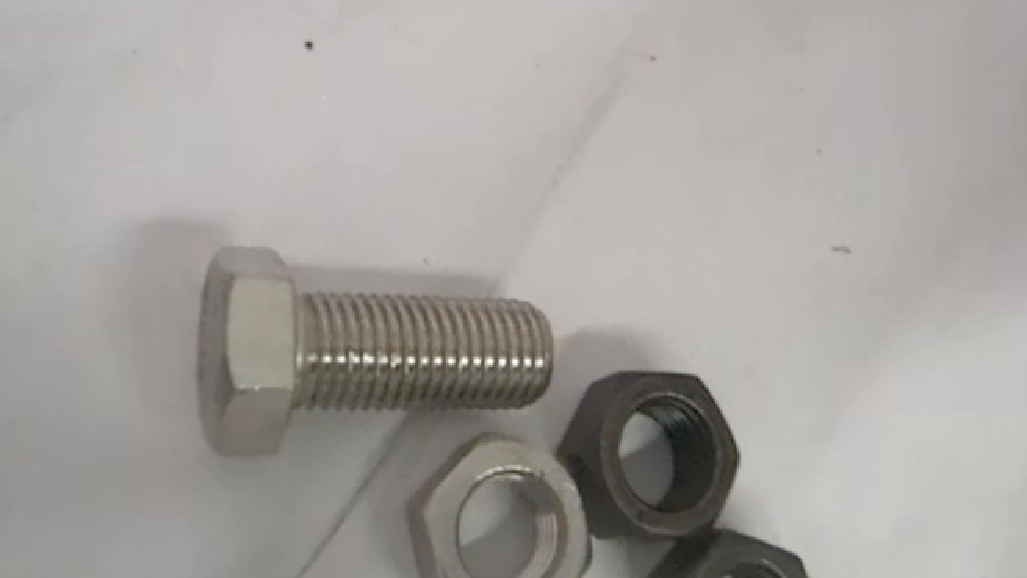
Measure the width of the black nut at pixel [636, 395] from the image. 0.027 m.
Tell me the distance between the silver nut at pixel [490, 461] and the black nut at pixel [636, 395]. 0.024 m.
Is the silver bolt farther from the camera than the black nut at pixel [636, 395], or is it the other way around? The black nut.
